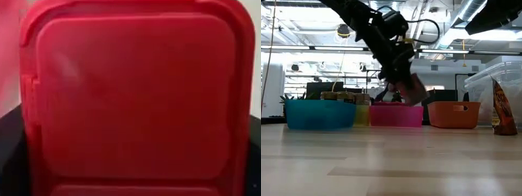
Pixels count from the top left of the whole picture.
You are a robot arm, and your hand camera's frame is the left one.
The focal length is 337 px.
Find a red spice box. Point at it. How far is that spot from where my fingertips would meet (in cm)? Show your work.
Where the fingertips would meet: pixel (119, 108), depth ≈ 11.0 cm
Red spice box: pixel (137, 93), depth ≈ 7.0 cm
Forward = object depth − fingertip depth = 7.0 − 11.0 = -4.0 cm
Right of the fingertips ≈ 0.0 cm
Down from the fingertips ≈ -1.0 cm
Straight-line distance = √(forward² + right² + down²) = √((-4.0)² + 0.0² + (-1.0)²) = 4.1 cm
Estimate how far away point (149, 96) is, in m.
0.069
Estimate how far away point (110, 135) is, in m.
0.071
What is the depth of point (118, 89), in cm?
7.0
